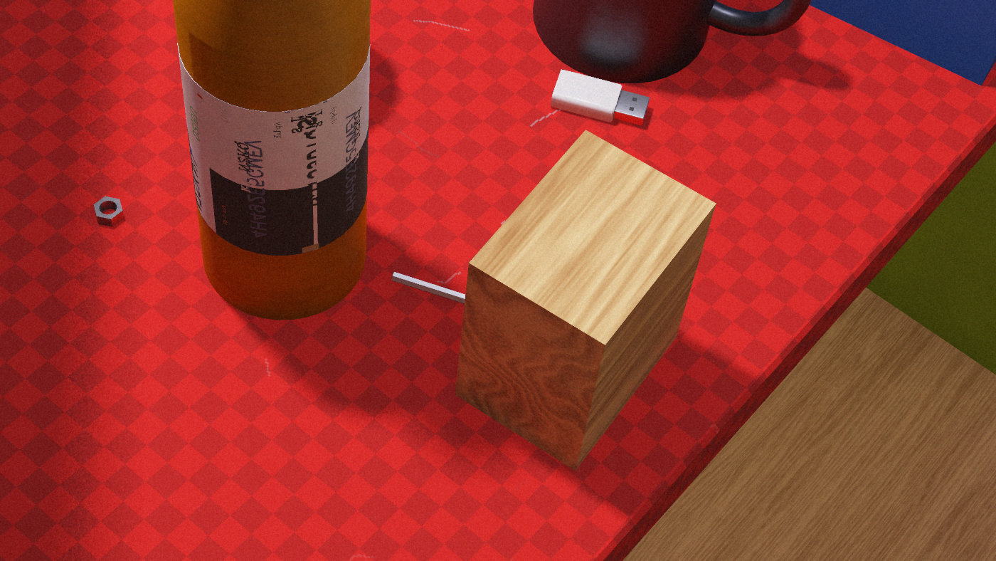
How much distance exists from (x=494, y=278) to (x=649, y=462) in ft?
0.334

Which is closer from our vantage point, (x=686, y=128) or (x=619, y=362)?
(x=619, y=362)

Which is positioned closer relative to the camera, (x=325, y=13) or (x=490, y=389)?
(x=325, y=13)

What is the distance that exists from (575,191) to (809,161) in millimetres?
157

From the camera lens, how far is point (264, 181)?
0.541 m

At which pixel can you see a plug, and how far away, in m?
(597,98), 0.668 m

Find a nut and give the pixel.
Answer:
[108,205]

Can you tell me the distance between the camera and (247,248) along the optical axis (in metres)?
0.573

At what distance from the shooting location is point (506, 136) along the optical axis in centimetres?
66.4

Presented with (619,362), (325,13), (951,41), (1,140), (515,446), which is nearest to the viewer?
(325,13)

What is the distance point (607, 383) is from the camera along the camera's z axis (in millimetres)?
548

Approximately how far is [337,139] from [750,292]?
7.07 inches

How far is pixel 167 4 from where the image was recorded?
69.0cm

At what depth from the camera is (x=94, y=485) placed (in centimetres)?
56.3

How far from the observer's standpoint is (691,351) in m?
0.612

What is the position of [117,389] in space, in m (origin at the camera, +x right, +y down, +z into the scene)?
(-0.132, 0.038, 0.585)

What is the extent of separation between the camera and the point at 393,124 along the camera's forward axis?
2.175ft

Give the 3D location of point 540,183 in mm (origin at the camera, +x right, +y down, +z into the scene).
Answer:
(14, -32, 549)

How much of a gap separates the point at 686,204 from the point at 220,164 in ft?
0.496
